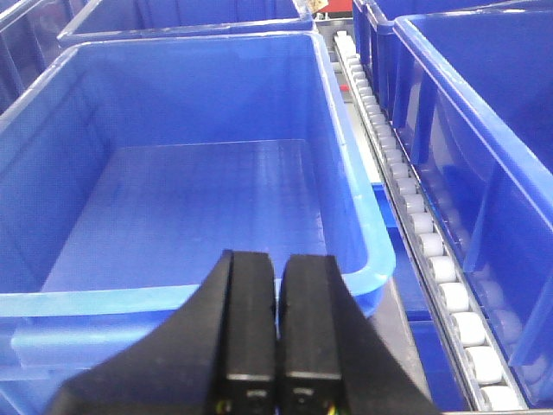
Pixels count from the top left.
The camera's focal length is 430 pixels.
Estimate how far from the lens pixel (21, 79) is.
~70.1 centimeters.
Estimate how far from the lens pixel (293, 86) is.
~58.2 centimeters.
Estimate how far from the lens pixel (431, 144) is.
~51.0 centimeters.
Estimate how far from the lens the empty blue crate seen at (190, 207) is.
~52.4 centimeters.
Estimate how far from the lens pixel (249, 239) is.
~47.5 centimeters.
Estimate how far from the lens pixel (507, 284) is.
~35.0 centimeters.
